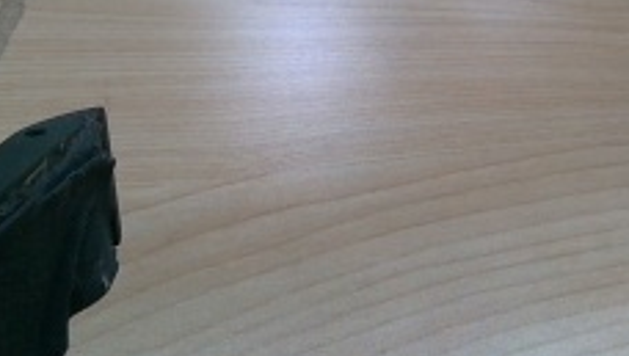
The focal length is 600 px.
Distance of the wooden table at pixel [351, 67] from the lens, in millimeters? Approximately 215 mm.
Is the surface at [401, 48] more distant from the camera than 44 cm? No.
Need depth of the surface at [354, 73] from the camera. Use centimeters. Approximately 21.3 cm.
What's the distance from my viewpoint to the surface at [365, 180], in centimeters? Approximately 17.8 cm.
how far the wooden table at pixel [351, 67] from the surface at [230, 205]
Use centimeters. Approximately 7.7 cm.
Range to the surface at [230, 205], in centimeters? Approximately 16.6 cm.
